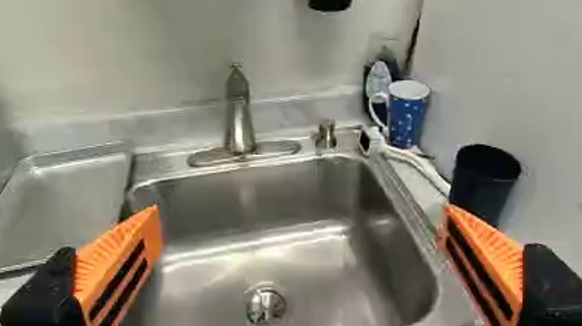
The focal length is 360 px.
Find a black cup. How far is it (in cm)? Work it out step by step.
Position in the image: (487, 180)
Opposite edges: (455, 169), (509, 192)
Size in pixels = sqrt((509 - 455)**2 + (192 - 169)**2) = 59 px
Physical size ~ 8.2 cm
Distance from the camera = focal length * physical size / size in pixels = 360 * 8.2 / 59 = 50.0 cm
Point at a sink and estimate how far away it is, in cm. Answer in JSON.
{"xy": [291, 243], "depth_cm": 85.4}
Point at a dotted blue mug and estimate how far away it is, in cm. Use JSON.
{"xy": [407, 112], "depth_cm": 77.4}
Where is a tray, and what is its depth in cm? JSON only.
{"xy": [52, 206], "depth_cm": 68.6}
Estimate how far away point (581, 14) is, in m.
0.43
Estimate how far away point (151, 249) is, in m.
0.17
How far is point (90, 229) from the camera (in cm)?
62.7
